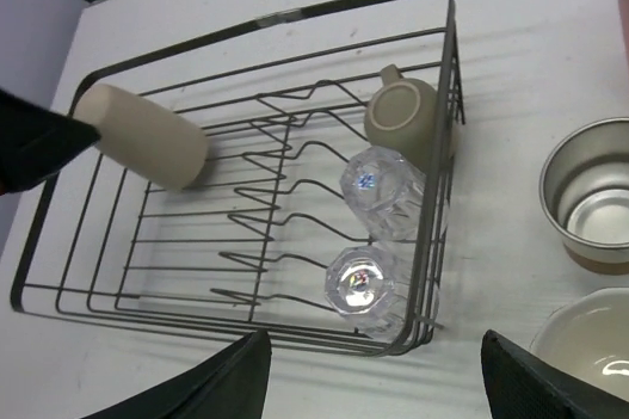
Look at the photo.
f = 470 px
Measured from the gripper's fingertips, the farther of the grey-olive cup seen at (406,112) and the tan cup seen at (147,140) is the tan cup.
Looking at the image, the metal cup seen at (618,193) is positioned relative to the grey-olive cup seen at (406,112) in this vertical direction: down.
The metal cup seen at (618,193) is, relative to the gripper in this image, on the right.
